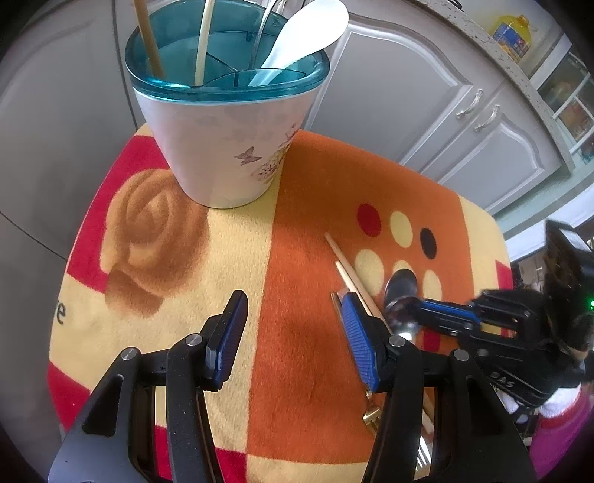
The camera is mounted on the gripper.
Operator: I'd like the distance from the camera to the floral utensil holder at (230,148). In m, please. Number only.
Robot: 0.109
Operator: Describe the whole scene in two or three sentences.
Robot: A black gripper with blue pads reaches over a surface covered by a red, orange and cream cloth with a rose and dots on it. A white pot with a teal rim stands at the far end with utensils in it, while more utensils lie on the cloth near a second black gripper on the right. Pale cabinets with a countertop are in the background.
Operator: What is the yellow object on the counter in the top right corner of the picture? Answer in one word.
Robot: Bottle
Operator: Measure the point at (380,304) to the floral utensil holder at (230,148), straight line. In m, please. Number only.
Robot: 0.166
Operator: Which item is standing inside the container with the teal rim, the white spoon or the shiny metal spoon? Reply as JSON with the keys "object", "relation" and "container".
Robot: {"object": "white spoon", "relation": "in", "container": "container with the teal rim"}
